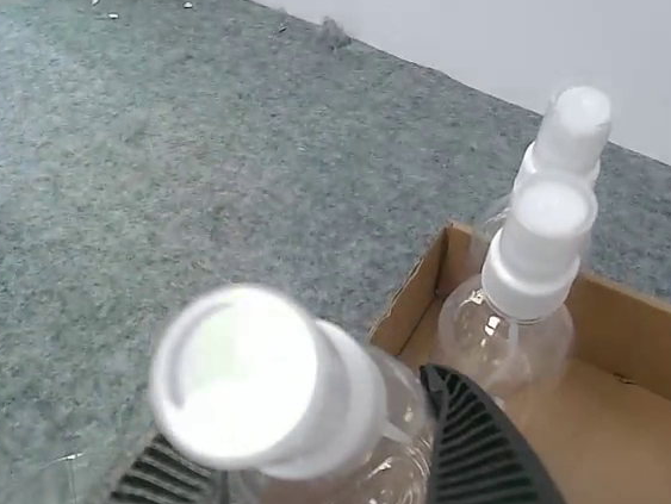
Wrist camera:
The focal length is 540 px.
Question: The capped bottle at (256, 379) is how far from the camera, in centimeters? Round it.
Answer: 7

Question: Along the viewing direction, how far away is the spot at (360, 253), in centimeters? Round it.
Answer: 31

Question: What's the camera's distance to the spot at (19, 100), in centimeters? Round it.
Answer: 42

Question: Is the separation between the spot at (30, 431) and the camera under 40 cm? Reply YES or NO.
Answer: YES

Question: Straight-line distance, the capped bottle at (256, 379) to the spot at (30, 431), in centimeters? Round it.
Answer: 22

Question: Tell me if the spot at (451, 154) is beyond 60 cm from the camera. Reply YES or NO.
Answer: NO

